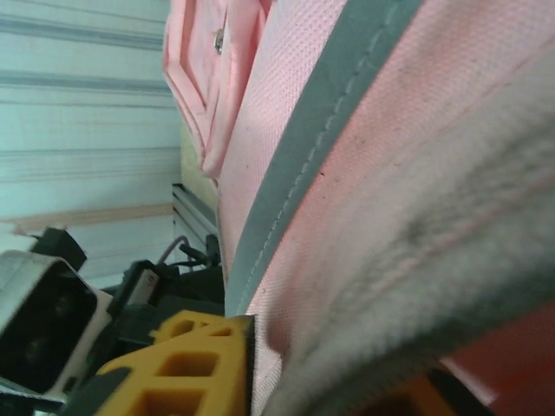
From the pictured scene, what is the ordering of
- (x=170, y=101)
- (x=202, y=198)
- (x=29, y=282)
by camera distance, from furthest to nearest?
(x=170, y=101) → (x=202, y=198) → (x=29, y=282)

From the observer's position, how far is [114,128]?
1.890 feet

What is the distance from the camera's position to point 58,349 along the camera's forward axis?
0.469ft

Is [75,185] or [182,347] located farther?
[75,185]

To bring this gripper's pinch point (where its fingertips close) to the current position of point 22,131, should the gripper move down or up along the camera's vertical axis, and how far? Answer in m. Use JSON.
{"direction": "up", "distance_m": 0.147}

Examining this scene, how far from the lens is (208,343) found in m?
0.073

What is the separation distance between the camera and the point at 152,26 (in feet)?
1.827

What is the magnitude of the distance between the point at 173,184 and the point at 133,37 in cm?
25.8

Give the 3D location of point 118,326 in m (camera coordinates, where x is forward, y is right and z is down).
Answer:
(0.170, -0.079, 0.060)

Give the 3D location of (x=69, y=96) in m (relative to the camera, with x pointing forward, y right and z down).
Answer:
(0.531, -0.322, -0.171)

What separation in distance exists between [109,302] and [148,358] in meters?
0.130

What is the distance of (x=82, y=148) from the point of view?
56.2 cm

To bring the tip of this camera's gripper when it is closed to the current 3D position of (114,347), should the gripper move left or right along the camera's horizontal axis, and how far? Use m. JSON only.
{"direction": "left", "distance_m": 0.078}

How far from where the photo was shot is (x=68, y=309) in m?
0.145

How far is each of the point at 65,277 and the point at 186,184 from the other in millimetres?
443

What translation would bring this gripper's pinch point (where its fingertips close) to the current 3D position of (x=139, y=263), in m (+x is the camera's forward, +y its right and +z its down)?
(0.108, -0.082, 0.000)

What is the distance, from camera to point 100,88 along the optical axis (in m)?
0.548

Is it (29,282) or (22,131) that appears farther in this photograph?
(22,131)

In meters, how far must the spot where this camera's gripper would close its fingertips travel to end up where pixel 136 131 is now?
0.582

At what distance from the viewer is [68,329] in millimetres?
147

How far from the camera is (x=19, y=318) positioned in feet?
0.395

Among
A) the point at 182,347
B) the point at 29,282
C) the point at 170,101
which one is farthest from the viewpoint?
the point at 170,101

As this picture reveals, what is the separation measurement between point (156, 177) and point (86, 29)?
25.6 centimetres

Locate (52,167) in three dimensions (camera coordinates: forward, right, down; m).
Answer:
(0.548, -0.361, -0.062)

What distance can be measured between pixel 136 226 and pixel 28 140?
223 millimetres

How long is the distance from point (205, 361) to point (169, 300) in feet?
0.368

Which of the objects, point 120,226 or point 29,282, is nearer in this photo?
point 29,282
